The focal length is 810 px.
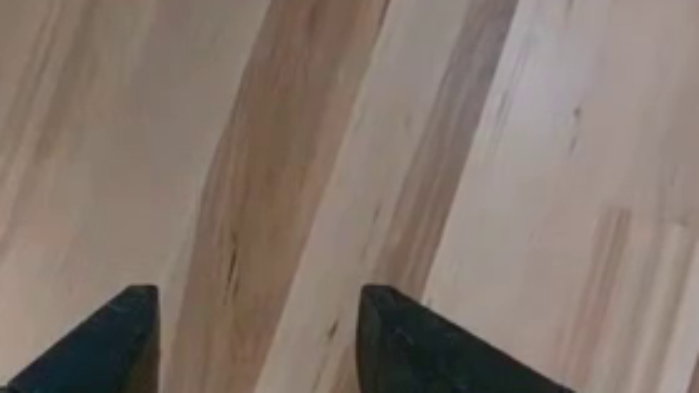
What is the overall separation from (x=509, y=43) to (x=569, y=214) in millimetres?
65

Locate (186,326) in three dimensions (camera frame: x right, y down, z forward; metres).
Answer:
(-0.060, 0.048, 0.294)

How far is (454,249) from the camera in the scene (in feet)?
0.972

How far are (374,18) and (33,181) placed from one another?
147 millimetres

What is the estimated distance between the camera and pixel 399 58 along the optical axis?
0.309m

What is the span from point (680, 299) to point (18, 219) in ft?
0.781

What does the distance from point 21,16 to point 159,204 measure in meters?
0.101

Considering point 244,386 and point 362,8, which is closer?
point 244,386

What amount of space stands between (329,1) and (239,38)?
3.7 cm

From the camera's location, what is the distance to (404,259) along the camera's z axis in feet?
0.971

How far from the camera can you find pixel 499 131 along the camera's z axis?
303mm

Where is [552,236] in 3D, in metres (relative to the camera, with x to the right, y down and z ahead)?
(0.068, 0.014, 0.296)

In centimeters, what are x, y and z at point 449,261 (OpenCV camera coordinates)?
(3.3, 2.3, 29.6)

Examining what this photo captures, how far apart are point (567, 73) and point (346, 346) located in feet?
0.408

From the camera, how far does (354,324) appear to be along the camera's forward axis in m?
0.293

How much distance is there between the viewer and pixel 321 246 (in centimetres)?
29.8

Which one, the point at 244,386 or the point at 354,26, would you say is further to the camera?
the point at 354,26

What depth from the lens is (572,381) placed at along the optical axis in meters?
0.288

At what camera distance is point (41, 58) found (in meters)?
0.314

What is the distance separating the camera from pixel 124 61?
1.026ft
